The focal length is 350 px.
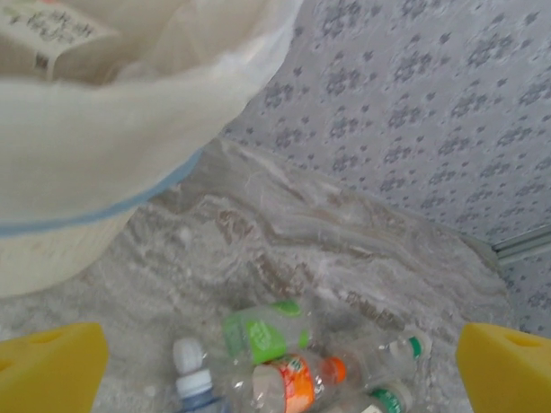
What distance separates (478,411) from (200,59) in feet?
0.69

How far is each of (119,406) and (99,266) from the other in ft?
0.44

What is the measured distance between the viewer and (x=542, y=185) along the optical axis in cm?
64.9

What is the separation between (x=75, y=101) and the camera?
0.328 feet

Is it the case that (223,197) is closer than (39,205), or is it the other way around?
(39,205)

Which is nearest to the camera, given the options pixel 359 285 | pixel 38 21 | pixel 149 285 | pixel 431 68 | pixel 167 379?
pixel 38 21

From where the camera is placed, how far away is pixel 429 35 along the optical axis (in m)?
0.40

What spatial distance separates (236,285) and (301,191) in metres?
0.20

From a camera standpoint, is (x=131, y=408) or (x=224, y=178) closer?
(x=131, y=408)

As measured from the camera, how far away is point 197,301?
401mm

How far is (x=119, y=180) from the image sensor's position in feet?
0.49

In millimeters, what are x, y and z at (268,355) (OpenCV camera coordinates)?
(-8, 153, 359)

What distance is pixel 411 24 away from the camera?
1.287 ft

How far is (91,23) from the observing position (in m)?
0.24

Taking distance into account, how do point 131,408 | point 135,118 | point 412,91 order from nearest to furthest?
point 135,118, point 131,408, point 412,91

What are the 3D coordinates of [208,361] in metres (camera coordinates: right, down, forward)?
(-0.066, 0.154, 0.347)

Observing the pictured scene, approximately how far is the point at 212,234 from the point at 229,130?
17.8 centimetres

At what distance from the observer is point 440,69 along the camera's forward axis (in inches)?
17.36

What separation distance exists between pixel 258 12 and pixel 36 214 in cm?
14.3

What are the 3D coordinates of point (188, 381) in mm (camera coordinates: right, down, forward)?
(-81, 162, 323)

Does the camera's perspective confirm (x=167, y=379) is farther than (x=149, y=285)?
No

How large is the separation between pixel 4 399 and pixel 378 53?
45.7 centimetres

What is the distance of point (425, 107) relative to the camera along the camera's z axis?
0.50m
